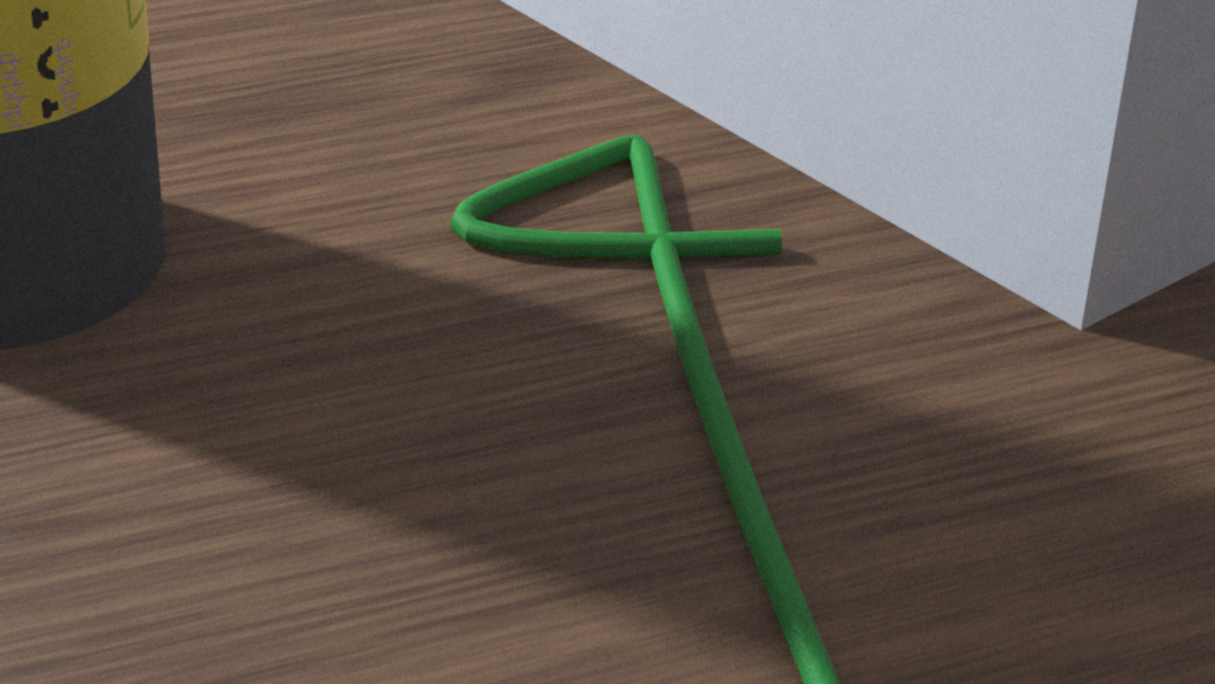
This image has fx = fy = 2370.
| pixel [584, 163] vs pixel [1112, 475] depth delta | 7.0 centimetres |
| pixel [374, 355] distance to camera | 39.4 centimetres |
| greater camera distance (pixel [165, 155], pixel [474, 403]) | Pixel [165, 155] |
| depth reading for pixel [26, 140] | 37.3 centimetres |
